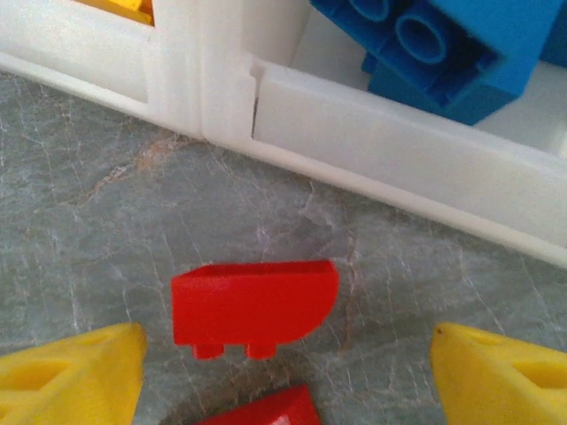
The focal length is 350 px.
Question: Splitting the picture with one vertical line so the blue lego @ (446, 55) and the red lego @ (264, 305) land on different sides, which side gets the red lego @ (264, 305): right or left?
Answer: Left.

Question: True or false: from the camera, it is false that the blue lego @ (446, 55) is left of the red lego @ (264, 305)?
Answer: True.

